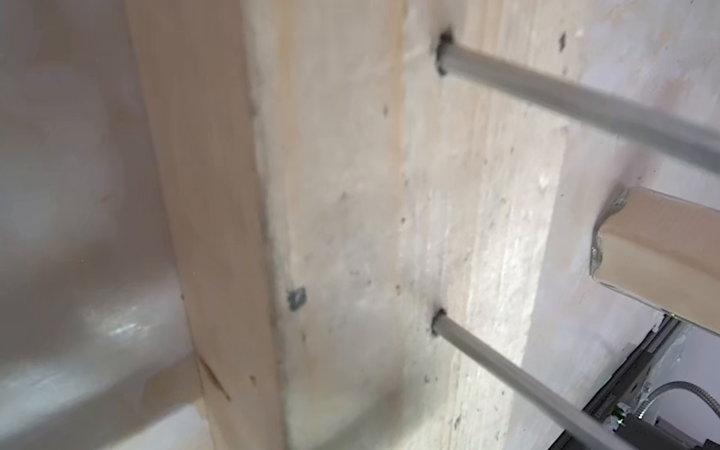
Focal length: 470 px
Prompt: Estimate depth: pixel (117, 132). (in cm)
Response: 8.1cm, roughly.

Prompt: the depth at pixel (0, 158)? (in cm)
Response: Close to 7.2cm.

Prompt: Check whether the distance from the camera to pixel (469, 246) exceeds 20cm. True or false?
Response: False.

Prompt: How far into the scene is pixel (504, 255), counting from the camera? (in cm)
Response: 10.0cm from the camera.

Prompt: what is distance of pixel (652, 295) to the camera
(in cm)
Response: About 24.5cm.

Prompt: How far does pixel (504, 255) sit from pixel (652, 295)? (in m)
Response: I get 0.193m.

